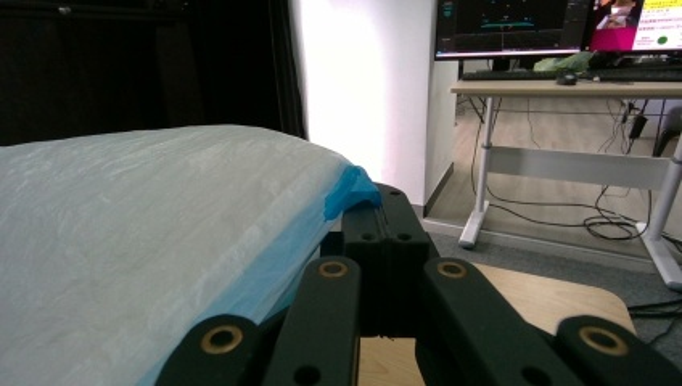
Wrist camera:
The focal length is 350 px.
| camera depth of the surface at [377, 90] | 1.749 m |
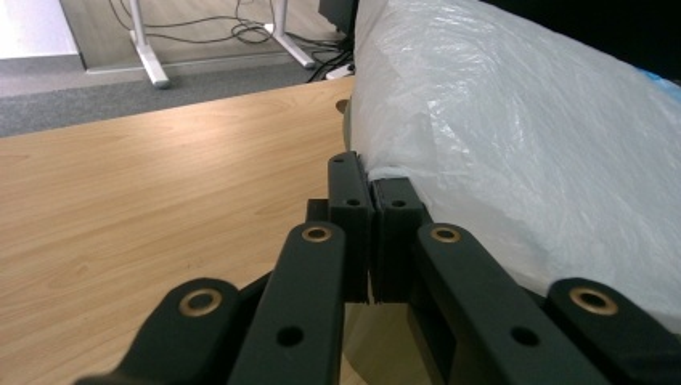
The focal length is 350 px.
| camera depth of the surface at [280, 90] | 0.543 m |
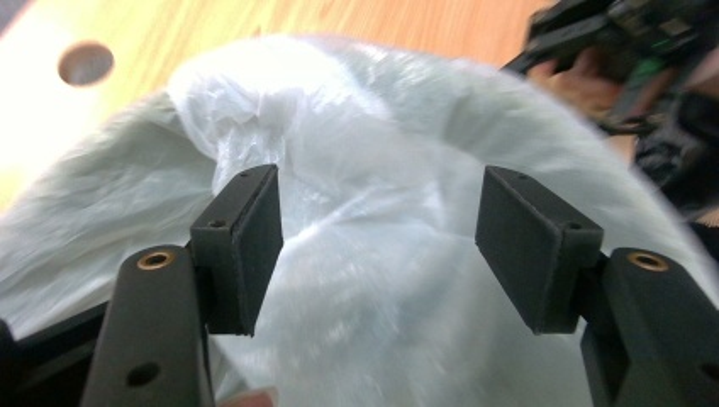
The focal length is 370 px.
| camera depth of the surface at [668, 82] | 0.222 m |
